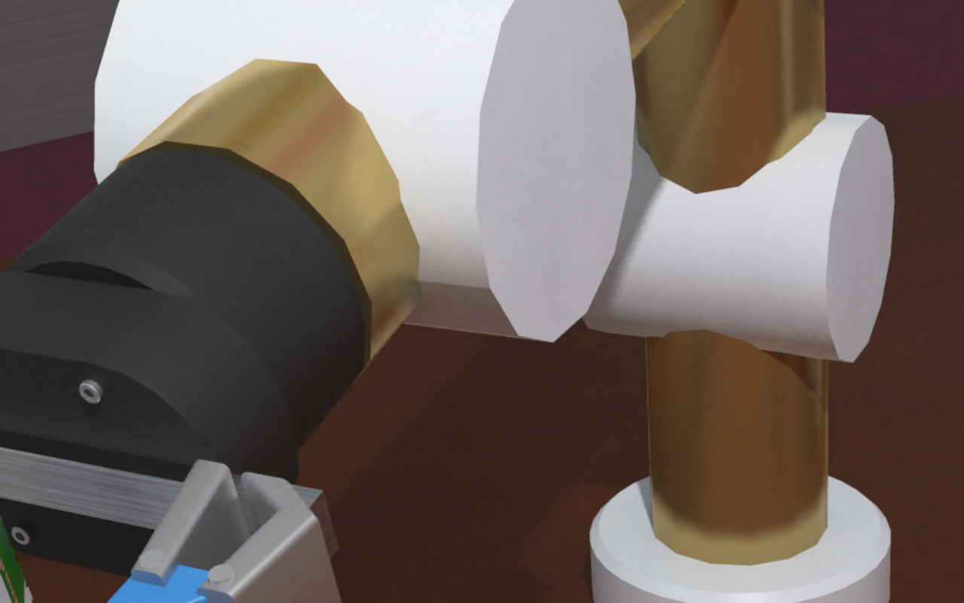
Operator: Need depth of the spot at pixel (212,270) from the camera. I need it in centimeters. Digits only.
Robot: 41
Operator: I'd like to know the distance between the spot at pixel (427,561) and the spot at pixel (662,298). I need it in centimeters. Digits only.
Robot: 20
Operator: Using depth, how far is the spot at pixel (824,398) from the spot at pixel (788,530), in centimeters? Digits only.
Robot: 6
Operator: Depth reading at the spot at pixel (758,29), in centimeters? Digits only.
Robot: 74
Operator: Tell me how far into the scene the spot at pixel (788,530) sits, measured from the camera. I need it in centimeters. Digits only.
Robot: 82
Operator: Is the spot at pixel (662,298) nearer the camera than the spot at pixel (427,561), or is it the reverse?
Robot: spot at pixel (662,298)
